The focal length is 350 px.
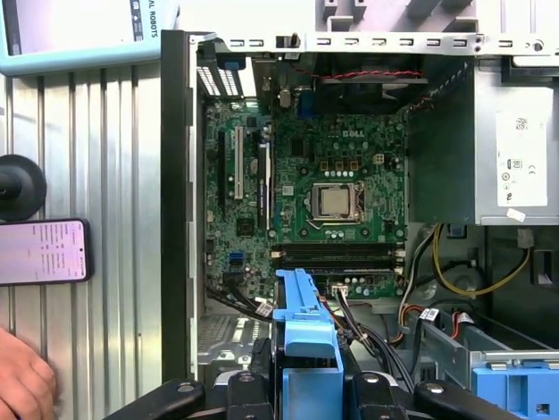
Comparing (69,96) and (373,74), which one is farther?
(69,96)

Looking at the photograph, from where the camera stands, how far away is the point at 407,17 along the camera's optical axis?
1.467 feet

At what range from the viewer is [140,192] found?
17.59 inches

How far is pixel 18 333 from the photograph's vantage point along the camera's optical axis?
443mm

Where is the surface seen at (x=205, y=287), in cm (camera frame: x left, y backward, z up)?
(8.9, -42.8, -9.4)

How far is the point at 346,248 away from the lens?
0.43 metres

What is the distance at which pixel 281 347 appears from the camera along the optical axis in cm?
13.1

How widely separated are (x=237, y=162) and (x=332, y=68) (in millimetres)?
166

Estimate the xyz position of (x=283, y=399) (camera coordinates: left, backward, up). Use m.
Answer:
(-0.001, -0.118, -0.064)

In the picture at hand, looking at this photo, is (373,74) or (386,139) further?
(386,139)

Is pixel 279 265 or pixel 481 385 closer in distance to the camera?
pixel 481 385

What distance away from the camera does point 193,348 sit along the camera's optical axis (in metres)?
0.28

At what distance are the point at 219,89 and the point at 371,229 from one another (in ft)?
0.80

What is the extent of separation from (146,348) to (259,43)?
0.38m

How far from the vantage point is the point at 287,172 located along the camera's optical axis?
43.3cm

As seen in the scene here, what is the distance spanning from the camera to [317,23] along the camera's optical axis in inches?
17.63

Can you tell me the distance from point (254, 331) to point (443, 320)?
237mm
